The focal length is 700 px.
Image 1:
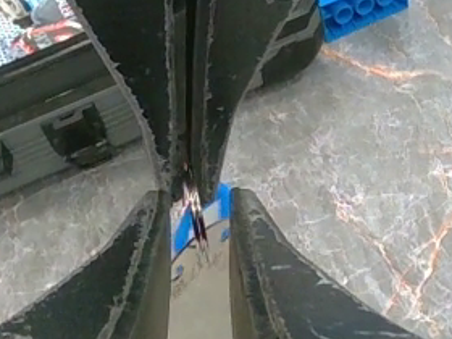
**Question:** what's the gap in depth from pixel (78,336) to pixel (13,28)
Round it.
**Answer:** 15 in

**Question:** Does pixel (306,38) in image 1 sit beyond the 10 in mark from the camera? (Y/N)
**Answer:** Y

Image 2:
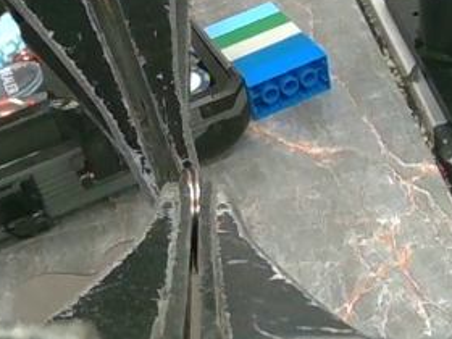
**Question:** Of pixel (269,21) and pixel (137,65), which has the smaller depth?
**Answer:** pixel (137,65)

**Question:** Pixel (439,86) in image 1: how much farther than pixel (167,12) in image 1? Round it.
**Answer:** 13 in

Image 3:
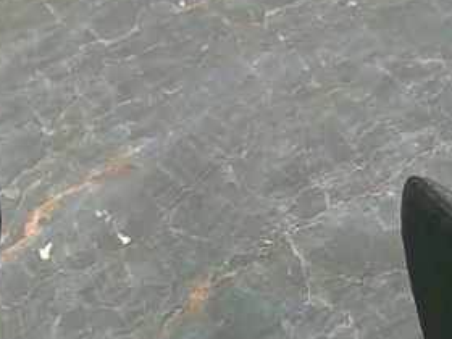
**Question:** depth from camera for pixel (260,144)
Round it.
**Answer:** 18 in

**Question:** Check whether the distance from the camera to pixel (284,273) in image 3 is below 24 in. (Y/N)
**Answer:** Y

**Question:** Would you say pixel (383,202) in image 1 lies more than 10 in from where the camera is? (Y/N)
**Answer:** Y

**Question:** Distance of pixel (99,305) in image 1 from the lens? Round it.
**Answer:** 3 in

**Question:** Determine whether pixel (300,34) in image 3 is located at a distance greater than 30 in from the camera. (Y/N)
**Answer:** N

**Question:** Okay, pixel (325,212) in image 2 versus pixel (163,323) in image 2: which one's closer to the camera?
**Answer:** pixel (163,323) in image 2

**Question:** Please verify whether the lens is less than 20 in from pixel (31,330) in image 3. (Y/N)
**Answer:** Y

